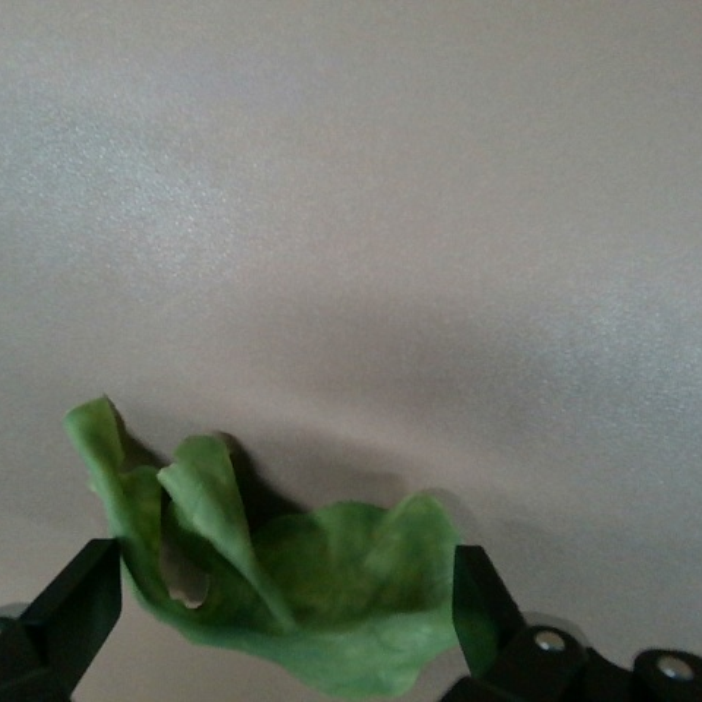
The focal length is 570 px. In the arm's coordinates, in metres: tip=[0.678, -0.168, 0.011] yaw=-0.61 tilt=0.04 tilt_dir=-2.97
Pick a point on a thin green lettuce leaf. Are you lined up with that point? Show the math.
Thin green lettuce leaf: at (337, 593)
Where the gripper would land: (287, 571)
Gap right in the picture: about 0.015 m
Gap up in the picture: about -0.002 m
Picture right, in the arm's axes = (cos(yaw), sin(yaw)) = (cos(-0.61), sin(-0.61)) = (0.820, -0.573)
Picture up, in the arm's axes = (-sin(yaw), cos(yaw)) = (0.573, 0.820)
Move = gap right * picture right + gap up * picture up = 0.015 * (0.820, -0.573) + (-0.002) * (0.573, 0.820) = (0.011, -0.010) m
Target = tip + move = (0.678, -0.168) + (0.011, -0.010) = (0.689, -0.178) m
Distance to move = sqrt(0.011^2 + (-0.010)^2) = 0.015 m
Lined up (within 0.02 m)? 0.015 < 0.02, so yes
